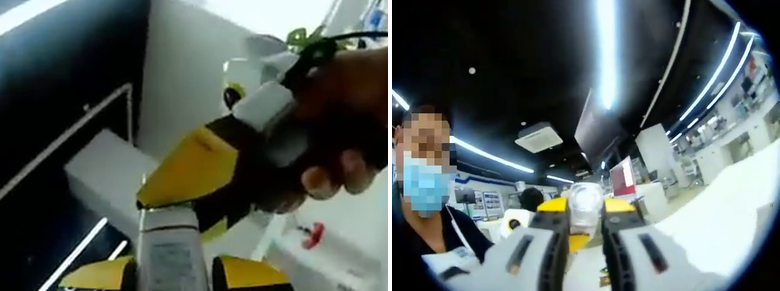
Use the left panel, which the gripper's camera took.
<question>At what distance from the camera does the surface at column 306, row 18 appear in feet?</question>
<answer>about 7 feet</answer>
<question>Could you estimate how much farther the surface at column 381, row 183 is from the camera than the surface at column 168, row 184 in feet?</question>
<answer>about 1 foot</answer>
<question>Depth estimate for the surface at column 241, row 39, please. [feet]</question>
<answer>about 8 feet</answer>
